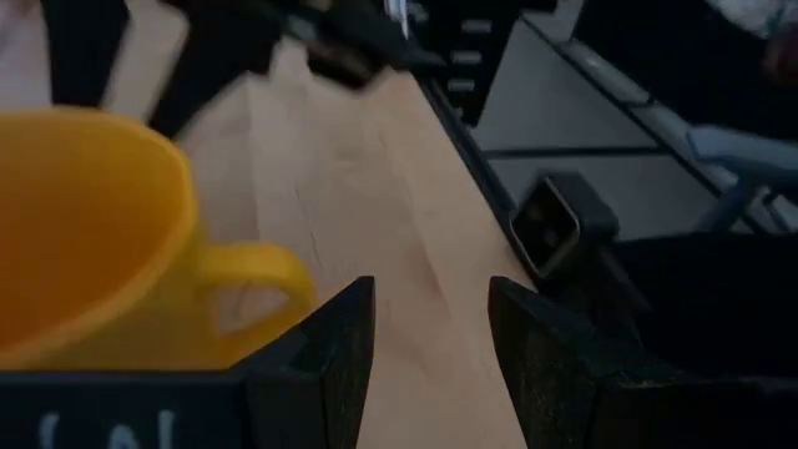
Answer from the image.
The orange mug, left of the hand or right of it?
Options: right | left
Answer: left
How much up-down offset separates the orange mug from the TCP's approach line in the tool frame?
Options: 3.0 cm up | 3.0 cm down
Answer: 3.0 cm up
How much approach distance remains between the fingertips and the orange mug?
Options: 10.1 cm | 2.3 cm | 21.1 cm | 4.8 cm
Answer: 2.3 cm
